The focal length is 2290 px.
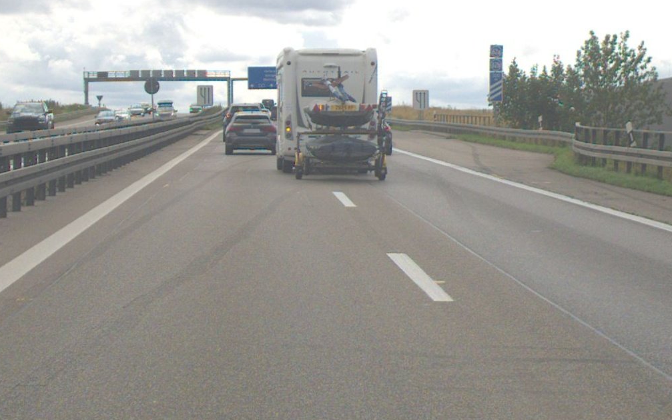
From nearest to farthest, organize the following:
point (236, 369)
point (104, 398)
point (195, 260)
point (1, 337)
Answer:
point (104, 398) → point (236, 369) → point (1, 337) → point (195, 260)

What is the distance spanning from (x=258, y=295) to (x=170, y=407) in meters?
6.88

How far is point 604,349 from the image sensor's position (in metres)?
14.6

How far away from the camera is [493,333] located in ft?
51.4

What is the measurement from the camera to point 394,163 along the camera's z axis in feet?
156

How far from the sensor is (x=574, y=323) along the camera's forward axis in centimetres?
1653

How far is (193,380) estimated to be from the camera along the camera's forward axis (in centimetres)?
1282

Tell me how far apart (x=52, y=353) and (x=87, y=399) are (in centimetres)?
213

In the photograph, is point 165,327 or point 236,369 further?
point 165,327

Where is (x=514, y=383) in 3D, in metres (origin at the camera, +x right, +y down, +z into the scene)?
(0.99, 0.96, 12.80)

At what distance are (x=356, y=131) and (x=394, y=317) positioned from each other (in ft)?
104

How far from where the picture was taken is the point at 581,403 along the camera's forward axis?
11927 millimetres

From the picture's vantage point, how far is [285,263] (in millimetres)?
22257

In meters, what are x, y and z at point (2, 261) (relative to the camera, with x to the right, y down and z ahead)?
(-3.24, 0.50, 22.16)

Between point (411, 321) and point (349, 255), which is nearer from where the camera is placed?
point (411, 321)

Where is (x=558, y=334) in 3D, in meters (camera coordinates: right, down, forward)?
(1.52, 0.84, 15.64)

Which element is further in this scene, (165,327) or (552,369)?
(165,327)

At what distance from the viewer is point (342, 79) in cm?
4869

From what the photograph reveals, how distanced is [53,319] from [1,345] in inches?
67.9

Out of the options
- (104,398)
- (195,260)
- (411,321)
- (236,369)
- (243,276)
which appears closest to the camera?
(104,398)

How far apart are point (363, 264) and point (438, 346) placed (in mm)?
7565

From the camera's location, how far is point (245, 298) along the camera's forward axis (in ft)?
59.1

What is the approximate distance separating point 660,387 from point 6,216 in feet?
59.8
